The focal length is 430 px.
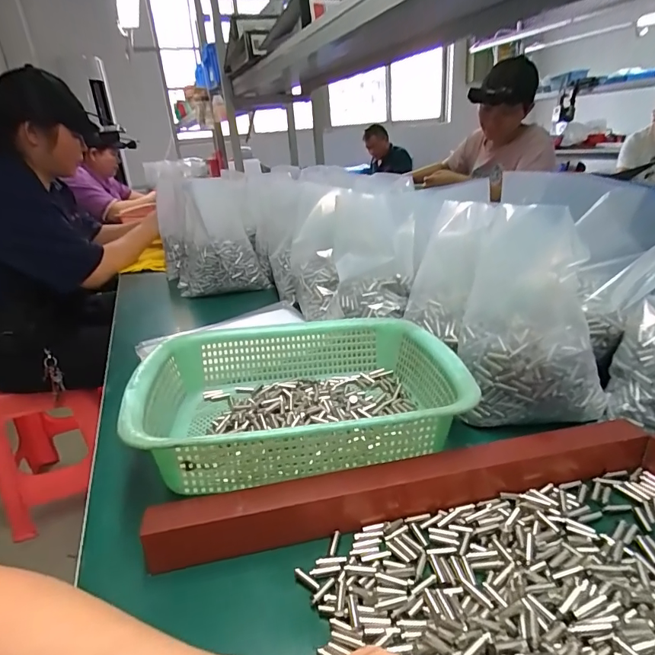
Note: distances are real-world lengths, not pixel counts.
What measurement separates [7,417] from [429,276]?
126.3 centimetres

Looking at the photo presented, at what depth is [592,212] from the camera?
1.536 feet

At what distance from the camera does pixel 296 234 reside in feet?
2.421

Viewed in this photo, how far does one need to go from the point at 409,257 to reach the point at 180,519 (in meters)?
0.408

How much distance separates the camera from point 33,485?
124.5cm

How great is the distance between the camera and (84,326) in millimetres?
1202

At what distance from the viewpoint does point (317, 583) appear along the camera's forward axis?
28.6 cm

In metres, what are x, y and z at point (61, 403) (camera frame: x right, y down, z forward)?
(-0.718, 0.205, 1.162)

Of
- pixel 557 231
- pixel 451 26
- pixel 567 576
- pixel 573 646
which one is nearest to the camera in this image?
pixel 573 646

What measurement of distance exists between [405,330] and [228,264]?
1.516 feet

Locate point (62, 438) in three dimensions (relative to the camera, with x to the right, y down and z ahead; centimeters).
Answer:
(-99.2, 41.4, 160.9)

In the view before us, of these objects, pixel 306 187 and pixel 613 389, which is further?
pixel 306 187

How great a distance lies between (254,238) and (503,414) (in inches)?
27.22

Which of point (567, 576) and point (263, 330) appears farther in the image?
point (263, 330)

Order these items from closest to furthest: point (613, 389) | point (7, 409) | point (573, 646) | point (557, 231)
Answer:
1. point (573, 646)
2. point (557, 231)
3. point (613, 389)
4. point (7, 409)

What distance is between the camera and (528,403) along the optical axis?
0.401 m

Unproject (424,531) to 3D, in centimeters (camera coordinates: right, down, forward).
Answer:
(7.2, 15.2, 32.0)

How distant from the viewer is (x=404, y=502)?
334 mm

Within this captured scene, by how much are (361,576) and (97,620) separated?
0.156m

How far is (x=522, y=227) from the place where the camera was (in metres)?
0.388

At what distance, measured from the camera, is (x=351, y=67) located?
1181 mm

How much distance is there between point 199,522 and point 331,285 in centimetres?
46.1
